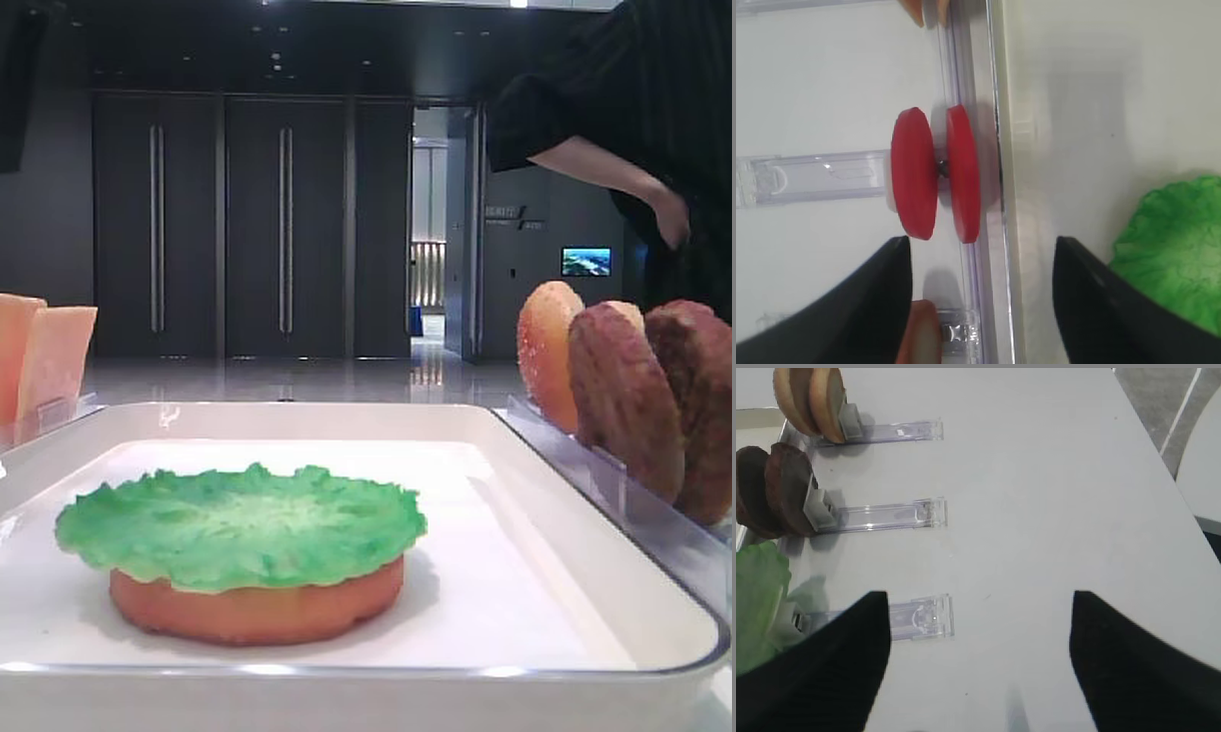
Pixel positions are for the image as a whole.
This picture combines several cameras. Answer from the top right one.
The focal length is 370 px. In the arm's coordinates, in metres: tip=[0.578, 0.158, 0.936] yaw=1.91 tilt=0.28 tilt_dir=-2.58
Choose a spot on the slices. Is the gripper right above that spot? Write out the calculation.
Slices: pixel (935, 173)
Where the gripper would land: (992, 183)
Error right in the image ≈ -0.039 m
Error up in the image ≈ 0.010 m
Image right, in the arm's axes = (cos(yaw), sin(yaw)) = (cos(1.91), sin(1.91)) = (-0.333, 0.943)
Image up, in the arm's axes = (-sin(yaw), cos(yaw)) = (-0.943, -0.333)
Move = error right × image right + error up × image up = -0.039 × (-0.333, 0.943) + 0.010 × (-0.943, -0.333) = (0.004, -0.040) m
New position = tip + move = (0.578, 0.158) + (0.004, -0.040) = (0.582, 0.118) m
Length of the move = √(0.004² + (-0.040)²) = 0.040 m
Lined up (within 0.02 m)? 0.040 ≥ 0.02, so no
